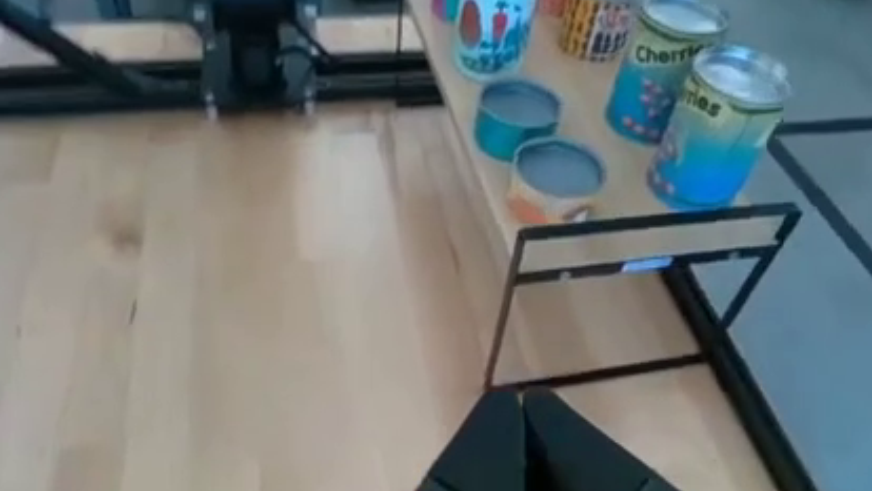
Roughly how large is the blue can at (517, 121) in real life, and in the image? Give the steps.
Real size ≈ 5.9 cm
Edge pixels: (476, 111), (554, 130)
Size in pixels = √((554 - 476)² + (130 - 111)²) = 80 px
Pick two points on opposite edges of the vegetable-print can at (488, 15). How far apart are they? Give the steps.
Real size ≈ 6.0 cm
Edge pixels: (459, 11), (532, 23)
Size in pixels = √((532 - 459)² + (23 - 11)²) = 74 px
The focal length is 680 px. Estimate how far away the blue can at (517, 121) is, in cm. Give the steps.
Distance = focal length · real size / size in pixels = 680 · 5.9 / 80 = 50.2 cm
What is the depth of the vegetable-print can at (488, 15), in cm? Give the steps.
Distance = focal length · real size / size in pixels = 680 · 6.0 / 74 = 55.1 cm
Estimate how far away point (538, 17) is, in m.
0.669
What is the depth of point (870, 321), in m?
1.842
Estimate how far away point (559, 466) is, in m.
0.075
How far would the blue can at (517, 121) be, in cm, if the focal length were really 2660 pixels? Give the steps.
Distance = focal length · real size / size in pixels = 2660 · 5.9 / 80 = 196.2 cm
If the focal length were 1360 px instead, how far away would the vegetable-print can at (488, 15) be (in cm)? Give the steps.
Distance = focal length · real size / size in pixels = 1360 · 6.0 / 74 = 110.3 cm
